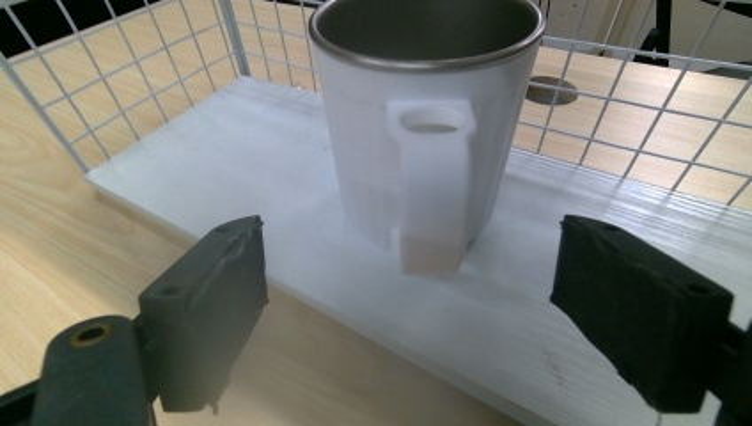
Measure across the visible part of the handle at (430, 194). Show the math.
True span ≈ 5.7 cm
Edge pixels: (430, 102), (430, 274)
Span in pixels = 274 - 102 = 172 px
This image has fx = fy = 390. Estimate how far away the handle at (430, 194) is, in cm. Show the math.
Depth = focal length * true span / span in pixels = 390 * 5.7 / 172 = 12.9 cm
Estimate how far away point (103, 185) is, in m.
0.245
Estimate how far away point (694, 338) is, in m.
0.064
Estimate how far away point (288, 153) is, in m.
0.255
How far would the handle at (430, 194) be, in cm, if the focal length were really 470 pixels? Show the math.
Depth = focal length * true span / span in pixels = 470 * 5.7 / 172 = 15.6 cm
